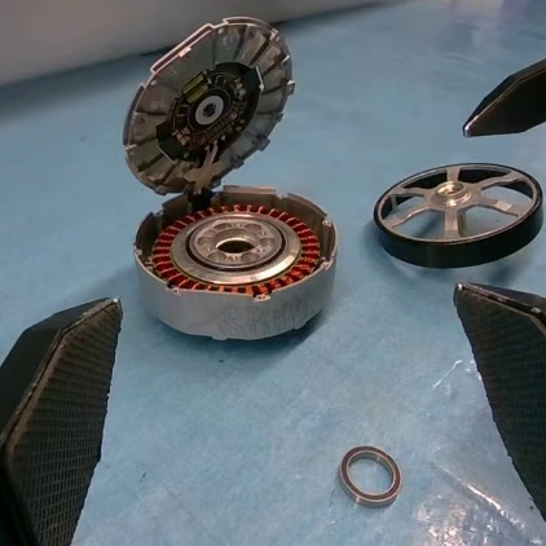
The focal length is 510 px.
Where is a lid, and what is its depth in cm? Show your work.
Position in the image: (208, 105)
Edges: (131, 168), (285, 44)
Apparent size = √((285 − 131)² + (168 − 44)²) = 198 px
True size ≈ 9.0 cm
Distance from the camera = focal length × true size ÷ apparent size = 510 × 9.0 ÷ 198 = 23.2 cm
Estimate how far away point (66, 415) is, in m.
0.077
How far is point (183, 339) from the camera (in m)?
0.228
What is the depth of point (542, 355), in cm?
7.6
